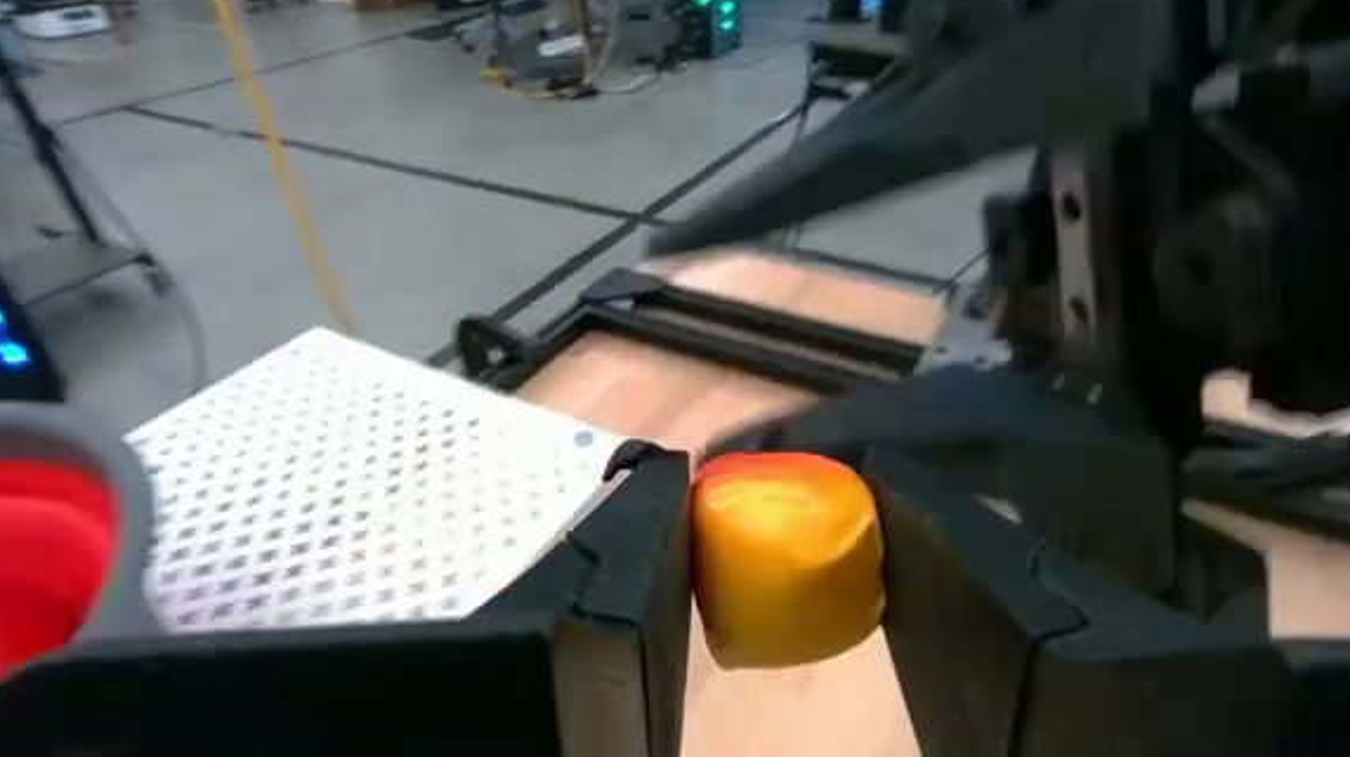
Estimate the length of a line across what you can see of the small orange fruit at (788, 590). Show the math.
Real size ≈ 2.6 cm
Edges: (788, 453), (788, 666)
Apparent size = 666 − 453 = 213 px
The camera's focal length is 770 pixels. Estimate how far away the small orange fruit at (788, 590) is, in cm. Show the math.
Distance = focal length × real size ÷ apparent size = 770 × 2.6 ÷ 213 = 9.4 cm
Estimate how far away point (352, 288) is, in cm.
253.5
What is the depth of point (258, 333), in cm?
232.6
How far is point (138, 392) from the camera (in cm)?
208.8
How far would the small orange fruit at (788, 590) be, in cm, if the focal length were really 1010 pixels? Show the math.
Distance = focal length × real size ÷ apparent size = 1010 × 2.6 ÷ 213 = 12.3 cm
